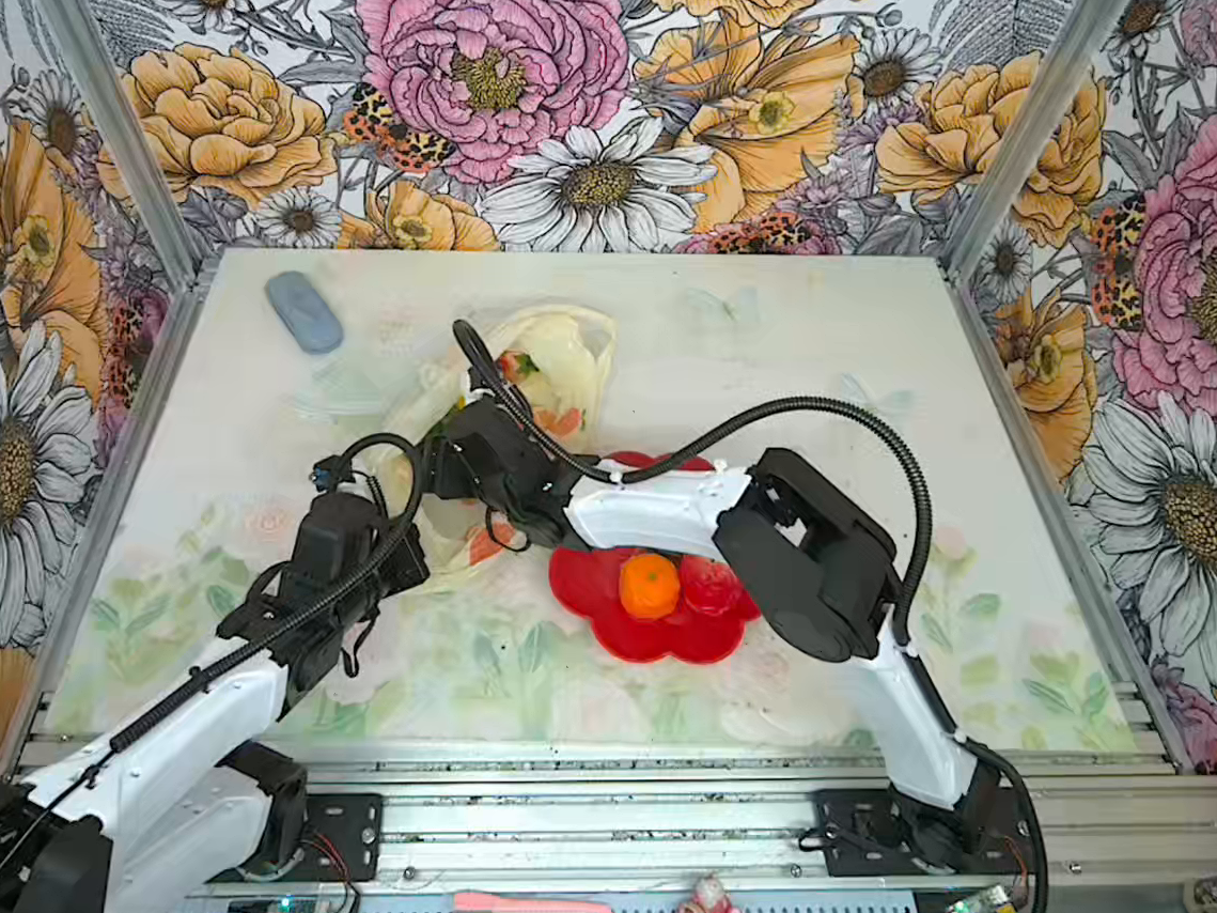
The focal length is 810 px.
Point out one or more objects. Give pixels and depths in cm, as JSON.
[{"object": "fake orange", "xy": [650, 586], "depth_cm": 86.6}, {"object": "blue-grey eraser block", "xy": [293, 296], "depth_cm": 115.6}, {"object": "green circuit board", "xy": [280, 912], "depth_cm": 71.8}, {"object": "aluminium frame rail", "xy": [498, 809], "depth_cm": 79.0}]
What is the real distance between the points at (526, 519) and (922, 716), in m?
0.346
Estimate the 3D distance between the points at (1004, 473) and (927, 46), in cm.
54.4
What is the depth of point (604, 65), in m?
1.030
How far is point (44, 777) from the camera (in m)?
0.456
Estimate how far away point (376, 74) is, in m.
1.039
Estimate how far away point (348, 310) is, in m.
1.182
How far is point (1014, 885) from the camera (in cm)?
72.6
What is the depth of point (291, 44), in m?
1.006
